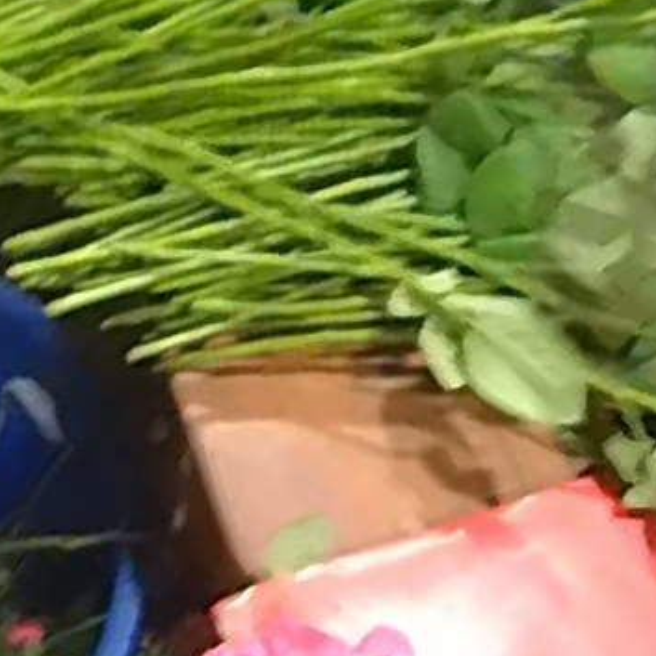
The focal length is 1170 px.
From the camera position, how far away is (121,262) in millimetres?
572

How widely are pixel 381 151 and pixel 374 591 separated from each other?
211 millimetres

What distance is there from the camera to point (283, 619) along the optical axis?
498mm

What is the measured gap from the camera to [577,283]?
1.770 ft

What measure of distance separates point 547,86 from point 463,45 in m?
0.048

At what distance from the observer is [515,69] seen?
0.565 metres

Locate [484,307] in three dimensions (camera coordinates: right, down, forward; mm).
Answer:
(66, -8, 518)

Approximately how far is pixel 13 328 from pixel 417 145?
537 millimetres

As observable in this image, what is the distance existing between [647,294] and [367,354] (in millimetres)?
142

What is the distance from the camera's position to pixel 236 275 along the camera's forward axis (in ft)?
1.875

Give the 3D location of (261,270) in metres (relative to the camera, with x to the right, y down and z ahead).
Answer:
(-0.033, -0.027, 0.570)

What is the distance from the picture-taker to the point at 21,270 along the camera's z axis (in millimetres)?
560

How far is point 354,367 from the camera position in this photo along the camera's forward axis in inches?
23.81

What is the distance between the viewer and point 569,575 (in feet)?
1.743

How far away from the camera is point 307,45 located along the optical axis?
57.4 cm

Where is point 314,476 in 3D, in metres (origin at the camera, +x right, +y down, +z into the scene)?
(-0.006, 0.072, 0.562)

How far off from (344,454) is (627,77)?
20.8cm

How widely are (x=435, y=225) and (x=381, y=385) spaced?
3.41 inches
